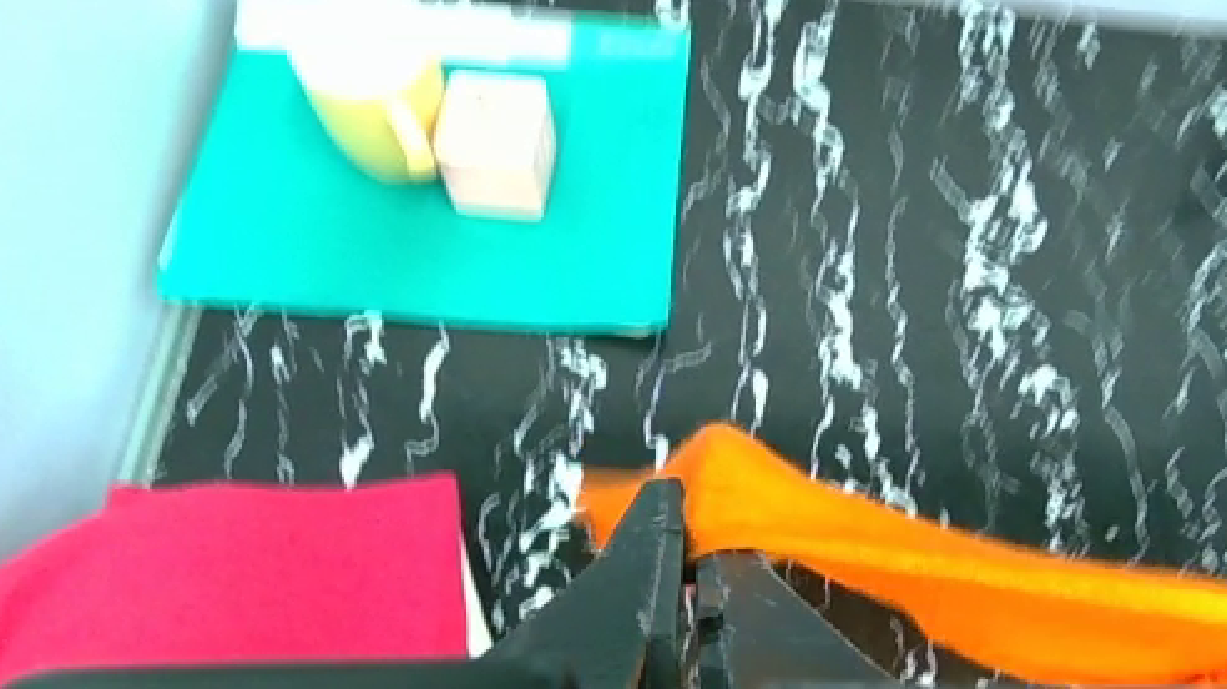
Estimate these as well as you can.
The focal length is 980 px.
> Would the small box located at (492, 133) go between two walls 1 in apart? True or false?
false
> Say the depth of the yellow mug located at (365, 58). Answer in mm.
551 mm
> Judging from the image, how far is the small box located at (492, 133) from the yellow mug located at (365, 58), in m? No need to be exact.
0.08 m
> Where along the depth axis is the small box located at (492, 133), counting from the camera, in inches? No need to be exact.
23 in
